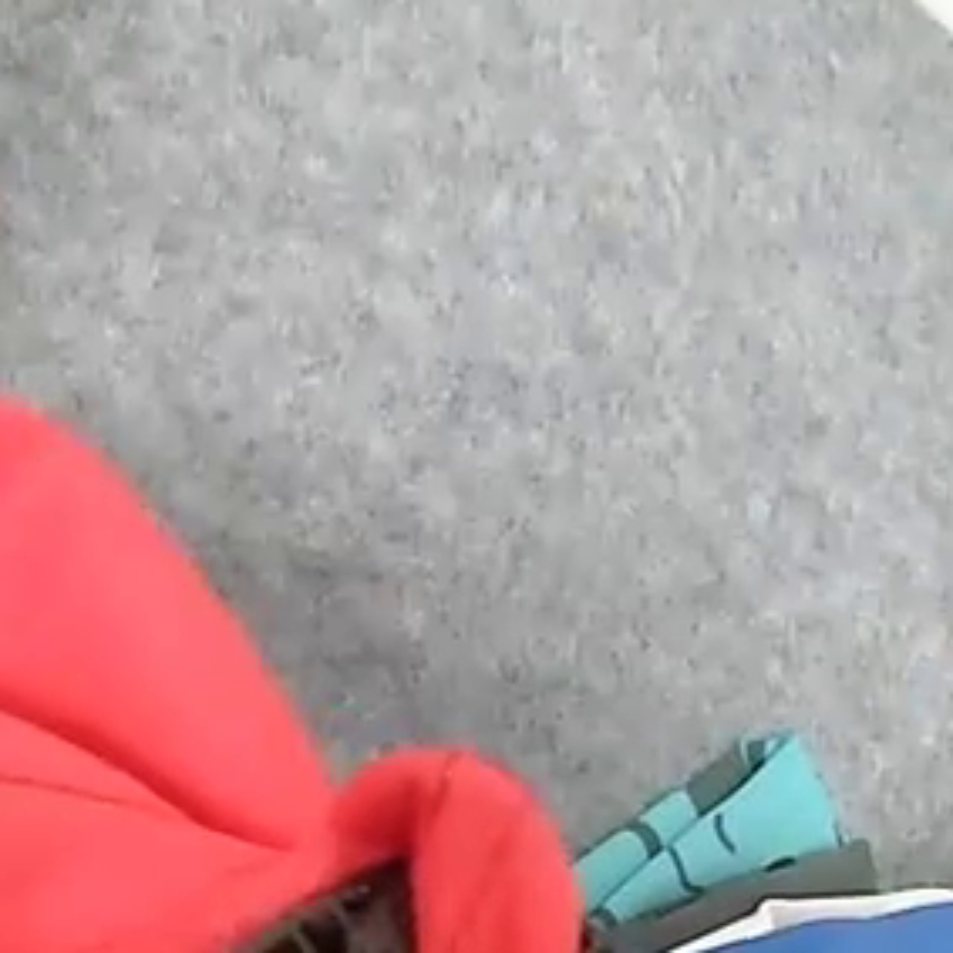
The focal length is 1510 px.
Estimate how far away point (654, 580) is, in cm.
37.4
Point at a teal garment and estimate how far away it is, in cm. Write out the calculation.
Pixel: (752, 813)
Opposite edges: (684, 785), (720, 883)
Size in pixels = √((720 - 684)² + (883 - 785)²) = 104 px
Real size ≈ 2.5 cm
Depth = focal length · real size / size in pixels = 1510 · 2.5 / 104 = 36.3 cm
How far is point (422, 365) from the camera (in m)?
0.346
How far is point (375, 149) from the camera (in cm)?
34.8
